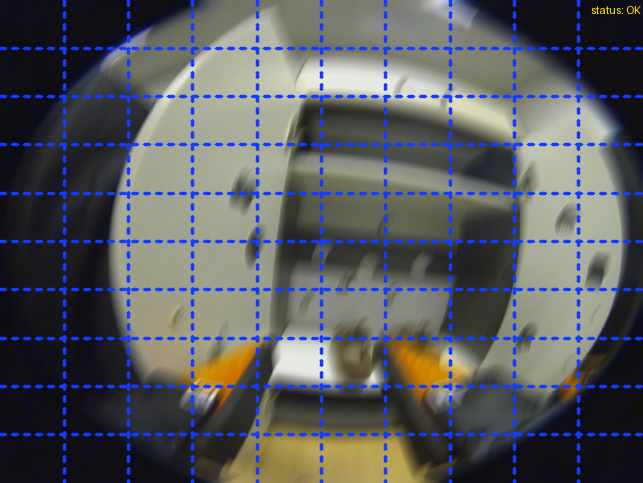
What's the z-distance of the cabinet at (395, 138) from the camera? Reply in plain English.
The camera is separated from the cabinet at (395, 138) by 55.8 cm.
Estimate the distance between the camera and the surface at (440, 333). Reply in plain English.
The surface at (440, 333) is at a depth of 62.7 cm.
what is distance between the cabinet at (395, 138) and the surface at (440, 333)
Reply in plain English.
The cabinet at (395, 138) and the surface at (440, 333) are 76.6 cm apart.
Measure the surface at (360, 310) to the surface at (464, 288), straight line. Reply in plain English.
The surface at (360, 310) and the surface at (464, 288) sit about 35.7 cm from each other.
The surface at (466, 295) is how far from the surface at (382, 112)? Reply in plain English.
From the surface at (382, 112) to the surface at (466, 295) it is 64.4 cm.
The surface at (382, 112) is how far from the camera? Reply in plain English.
The camera is separated from the surface at (382, 112) by 41.5 cm.
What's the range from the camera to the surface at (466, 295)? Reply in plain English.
The estimated depth of the surface at (466, 295) from the camera is 54.6 cm.
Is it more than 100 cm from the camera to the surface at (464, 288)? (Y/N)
N
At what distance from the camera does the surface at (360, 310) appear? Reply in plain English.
From the lens, the surface at (360, 310) is about 64.4 cm away.
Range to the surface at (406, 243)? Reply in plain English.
In camera coordinates, the surface at (406, 243) has a depth of 65.3 cm.
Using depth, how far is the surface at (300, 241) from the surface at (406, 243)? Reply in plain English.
The Euclidean distance from the surface at (300, 241) to the surface at (406, 243) measures 33.8 cm.
